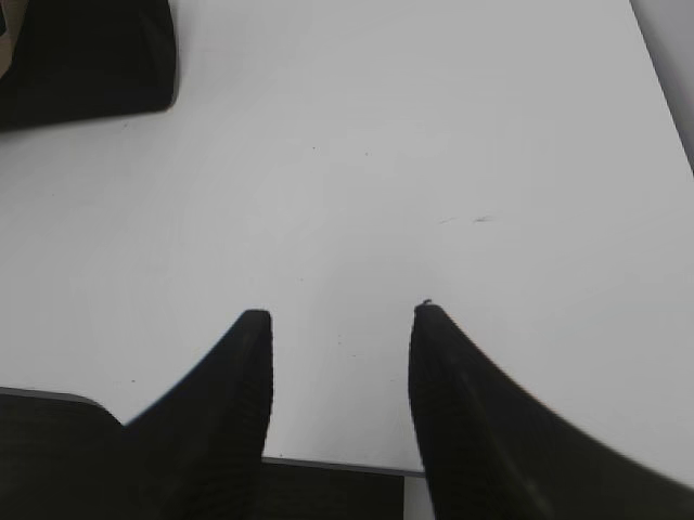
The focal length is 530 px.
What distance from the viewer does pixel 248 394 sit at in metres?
0.09

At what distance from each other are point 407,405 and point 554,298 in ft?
0.40

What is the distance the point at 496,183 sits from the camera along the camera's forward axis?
1.308 ft

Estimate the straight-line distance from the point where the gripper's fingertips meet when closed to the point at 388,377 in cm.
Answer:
20.8

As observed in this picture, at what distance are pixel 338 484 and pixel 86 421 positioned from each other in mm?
145

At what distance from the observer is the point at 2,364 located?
0.32 metres

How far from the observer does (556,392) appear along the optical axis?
31.9cm

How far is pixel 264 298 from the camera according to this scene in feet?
1.13

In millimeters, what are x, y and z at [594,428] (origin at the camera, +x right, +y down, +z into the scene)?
(141, 108, 309)

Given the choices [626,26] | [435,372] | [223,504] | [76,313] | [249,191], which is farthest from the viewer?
[626,26]

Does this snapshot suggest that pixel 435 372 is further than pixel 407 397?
No

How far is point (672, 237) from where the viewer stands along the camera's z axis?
37.9cm

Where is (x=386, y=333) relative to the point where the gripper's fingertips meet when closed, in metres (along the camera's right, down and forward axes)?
(0.024, 0.033, 0.213)

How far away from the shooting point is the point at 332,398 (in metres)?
0.31

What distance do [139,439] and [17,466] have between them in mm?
280

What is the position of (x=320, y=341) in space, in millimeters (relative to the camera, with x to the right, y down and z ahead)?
(-18, 63, 330)

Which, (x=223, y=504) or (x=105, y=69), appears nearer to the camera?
(x=223, y=504)

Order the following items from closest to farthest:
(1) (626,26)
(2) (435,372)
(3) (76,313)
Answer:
(2) (435,372) → (3) (76,313) → (1) (626,26)

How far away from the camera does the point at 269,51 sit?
1.534 feet

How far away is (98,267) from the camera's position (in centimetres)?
35.3

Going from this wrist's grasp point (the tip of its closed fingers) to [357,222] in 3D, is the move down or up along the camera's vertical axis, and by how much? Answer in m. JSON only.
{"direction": "up", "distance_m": 0.038}

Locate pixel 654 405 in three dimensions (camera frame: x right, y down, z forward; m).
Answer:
(0.180, 0.098, 0.317)

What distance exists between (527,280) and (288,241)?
0.536 feet

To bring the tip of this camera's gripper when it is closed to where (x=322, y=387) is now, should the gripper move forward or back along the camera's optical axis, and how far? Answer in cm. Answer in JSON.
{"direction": "forward", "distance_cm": 19.5}

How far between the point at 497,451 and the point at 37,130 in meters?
0.45

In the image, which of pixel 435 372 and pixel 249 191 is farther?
pixel 249 191

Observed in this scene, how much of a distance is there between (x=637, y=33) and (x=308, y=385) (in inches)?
17.29
